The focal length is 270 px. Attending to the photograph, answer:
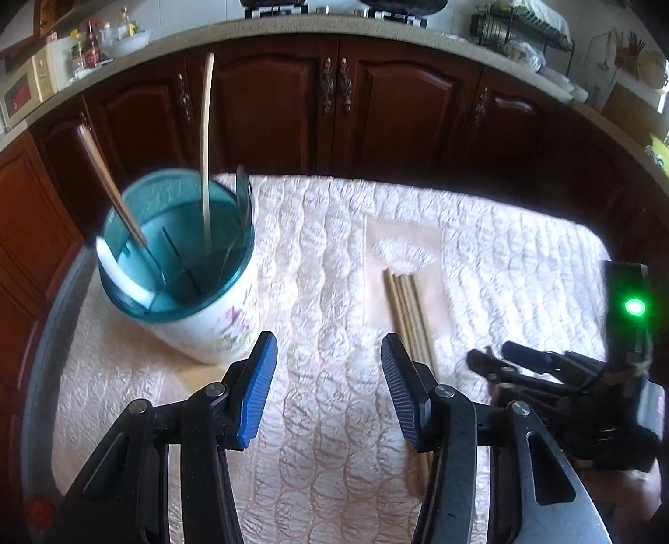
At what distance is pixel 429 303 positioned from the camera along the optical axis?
0.285 m

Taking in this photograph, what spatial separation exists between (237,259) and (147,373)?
0.554 feet

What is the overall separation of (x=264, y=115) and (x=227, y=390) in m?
0.752

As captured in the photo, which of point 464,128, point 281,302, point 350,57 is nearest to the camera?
point 281,302

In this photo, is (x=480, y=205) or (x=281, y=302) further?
(x=480, y=205)

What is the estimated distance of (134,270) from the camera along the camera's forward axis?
175mm

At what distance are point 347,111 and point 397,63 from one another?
0.200 m

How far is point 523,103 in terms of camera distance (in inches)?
22.38

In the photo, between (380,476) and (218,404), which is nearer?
(218,404)

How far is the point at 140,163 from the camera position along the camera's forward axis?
682 millimetres

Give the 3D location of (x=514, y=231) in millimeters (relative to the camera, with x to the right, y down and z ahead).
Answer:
(257, -59, 320)

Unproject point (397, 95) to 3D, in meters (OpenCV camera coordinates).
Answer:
(0.175, -0.479, 0.606)

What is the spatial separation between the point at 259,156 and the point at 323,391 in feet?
2.391

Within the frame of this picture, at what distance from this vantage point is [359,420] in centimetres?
20.8

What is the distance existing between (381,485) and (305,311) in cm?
18.5

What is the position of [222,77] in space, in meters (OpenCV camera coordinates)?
(-0.291, -0.517, 0.532)

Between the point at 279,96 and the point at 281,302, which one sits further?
the point at 279,96

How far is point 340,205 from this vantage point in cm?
31.7

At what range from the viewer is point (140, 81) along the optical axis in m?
0.466

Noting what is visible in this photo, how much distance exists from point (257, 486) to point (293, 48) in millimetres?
803

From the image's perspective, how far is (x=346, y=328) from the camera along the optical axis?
0.864 feet

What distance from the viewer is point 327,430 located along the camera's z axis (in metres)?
0.201

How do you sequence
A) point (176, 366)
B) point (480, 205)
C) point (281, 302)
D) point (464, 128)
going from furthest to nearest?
point (464, 128), point (480, 205), point (281, 302), point (176, 366)
